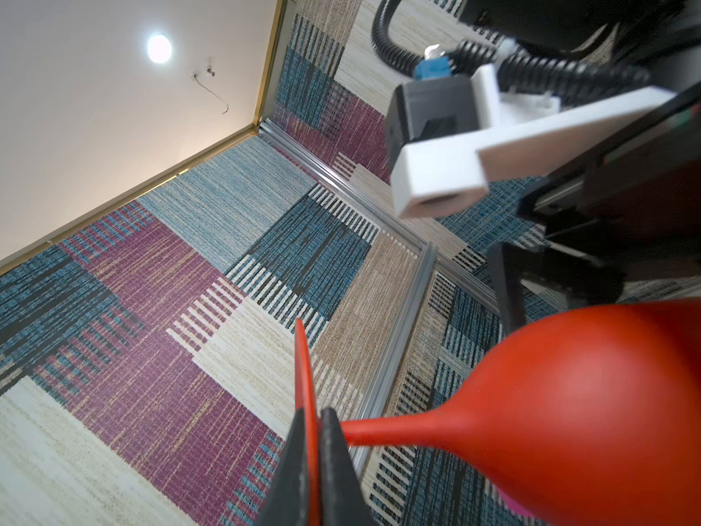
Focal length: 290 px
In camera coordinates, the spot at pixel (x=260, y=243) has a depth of 62.2 centimeters.
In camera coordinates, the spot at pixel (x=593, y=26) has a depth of 13.9 centimeters.
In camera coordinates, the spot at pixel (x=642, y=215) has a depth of 12.4 centimeters.
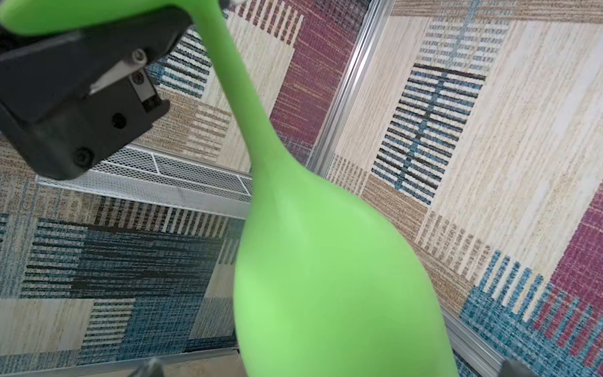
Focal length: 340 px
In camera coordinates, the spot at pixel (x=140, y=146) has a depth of 61.9 centimeters.
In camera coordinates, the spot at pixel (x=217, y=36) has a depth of 9.4 centimeters.
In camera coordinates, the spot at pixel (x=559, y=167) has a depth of 41.7 centimeters.
